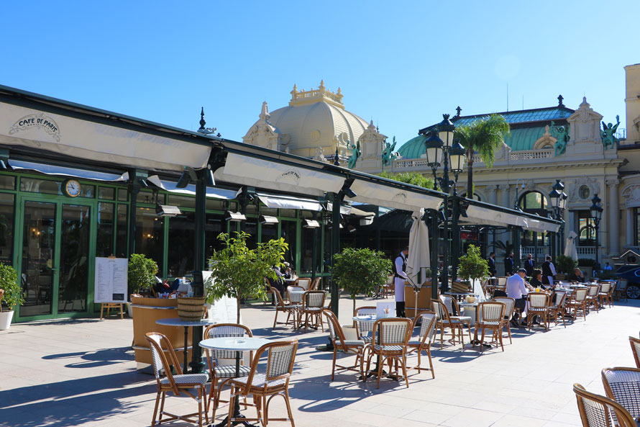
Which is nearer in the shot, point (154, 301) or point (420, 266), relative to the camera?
point (154, 301)

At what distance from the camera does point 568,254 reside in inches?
989

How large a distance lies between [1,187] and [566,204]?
39.2 meters

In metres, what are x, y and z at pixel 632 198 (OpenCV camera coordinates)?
(22.25, -1.08, 39.72)

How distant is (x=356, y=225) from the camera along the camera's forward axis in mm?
27141

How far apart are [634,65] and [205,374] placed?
2153 inches

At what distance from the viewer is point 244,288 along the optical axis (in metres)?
7.35

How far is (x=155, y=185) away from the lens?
14469 mm

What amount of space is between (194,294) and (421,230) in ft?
18.5

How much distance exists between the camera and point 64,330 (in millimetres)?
11617

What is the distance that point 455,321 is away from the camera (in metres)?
11.0

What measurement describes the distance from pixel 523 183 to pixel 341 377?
37863 millimetres

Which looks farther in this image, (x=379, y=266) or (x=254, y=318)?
(x=254, y=318)

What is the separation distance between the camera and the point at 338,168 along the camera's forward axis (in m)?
9.22

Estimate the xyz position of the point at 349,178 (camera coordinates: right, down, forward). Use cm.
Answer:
(49, -60, 945)

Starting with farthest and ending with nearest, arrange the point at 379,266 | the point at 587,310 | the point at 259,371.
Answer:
the point at 587,310
the point at 379,266
the point at 259,371

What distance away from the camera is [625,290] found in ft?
79.1

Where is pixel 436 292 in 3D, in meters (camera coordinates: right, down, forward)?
(2.57, 1.74, 12.28)

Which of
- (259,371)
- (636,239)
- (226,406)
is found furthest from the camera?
(636,239)

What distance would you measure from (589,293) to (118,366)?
15.5 metres

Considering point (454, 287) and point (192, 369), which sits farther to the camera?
point (454, 287)

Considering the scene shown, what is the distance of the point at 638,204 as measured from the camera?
128ft

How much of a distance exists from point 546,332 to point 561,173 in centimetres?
3274
